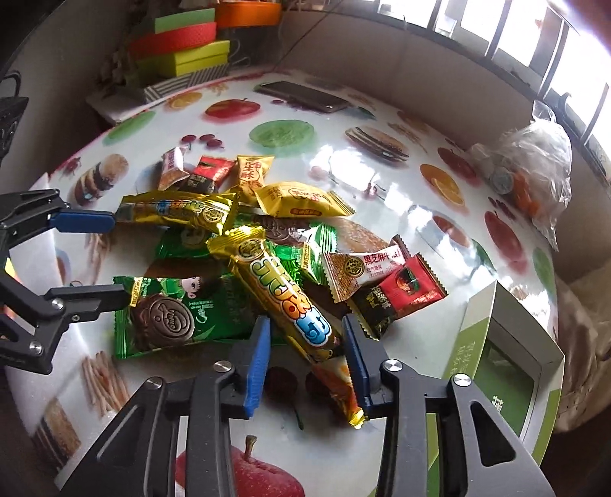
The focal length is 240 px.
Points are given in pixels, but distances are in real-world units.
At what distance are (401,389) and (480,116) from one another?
0.552 metres

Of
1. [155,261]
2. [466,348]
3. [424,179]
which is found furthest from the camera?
[424,179]

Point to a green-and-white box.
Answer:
[508, 344]

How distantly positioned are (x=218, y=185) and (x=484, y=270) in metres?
0.280

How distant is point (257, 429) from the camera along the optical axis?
0.108m

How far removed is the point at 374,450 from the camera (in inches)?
4.17

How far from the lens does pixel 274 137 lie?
0.257 meters

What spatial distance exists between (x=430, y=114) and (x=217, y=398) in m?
0.584

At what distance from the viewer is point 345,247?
0.602 feet

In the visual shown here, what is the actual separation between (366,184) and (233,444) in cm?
25.0

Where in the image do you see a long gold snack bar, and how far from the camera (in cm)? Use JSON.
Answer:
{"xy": [285, 294], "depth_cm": 12.1}

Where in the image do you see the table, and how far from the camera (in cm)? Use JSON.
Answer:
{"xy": [382, 161], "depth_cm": 26.3}

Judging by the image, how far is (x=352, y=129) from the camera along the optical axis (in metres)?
0.302

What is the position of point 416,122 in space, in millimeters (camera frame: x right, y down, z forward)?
(227, -279, 380)

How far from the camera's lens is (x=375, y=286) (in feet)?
0.506

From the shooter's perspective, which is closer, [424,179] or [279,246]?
[279,246]

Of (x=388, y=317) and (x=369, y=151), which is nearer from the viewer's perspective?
(x=388, y=317)

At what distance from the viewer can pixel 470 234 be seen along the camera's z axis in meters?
0.220

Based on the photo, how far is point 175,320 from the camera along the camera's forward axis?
117 mm

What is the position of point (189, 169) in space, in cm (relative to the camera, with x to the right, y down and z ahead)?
(-11.7, -9.2, 20.6)
